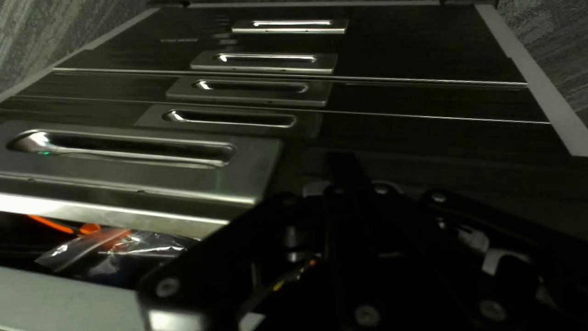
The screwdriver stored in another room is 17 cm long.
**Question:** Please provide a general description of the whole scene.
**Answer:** The photo shows a dark set of drawers with recessed metallic handles, and the nearest drawer is partly open. Inside it are clear plastic packaging and something orange. Dark mechanical parts of the gripper occupy the lower part of the view, and grey patterned carpet is visible in the upper corners.

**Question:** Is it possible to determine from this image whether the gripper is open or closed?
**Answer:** Not clearly; it is too dark.

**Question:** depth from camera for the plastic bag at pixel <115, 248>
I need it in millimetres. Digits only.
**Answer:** 251

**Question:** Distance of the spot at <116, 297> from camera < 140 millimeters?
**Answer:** No.

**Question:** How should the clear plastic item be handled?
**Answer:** Gently, to avoid tearing it.

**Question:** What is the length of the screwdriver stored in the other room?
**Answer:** The screwdriver is 17 cm long.

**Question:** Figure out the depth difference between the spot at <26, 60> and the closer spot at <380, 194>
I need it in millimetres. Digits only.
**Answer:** 1123

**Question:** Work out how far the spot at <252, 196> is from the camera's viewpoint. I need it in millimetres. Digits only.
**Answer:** 191

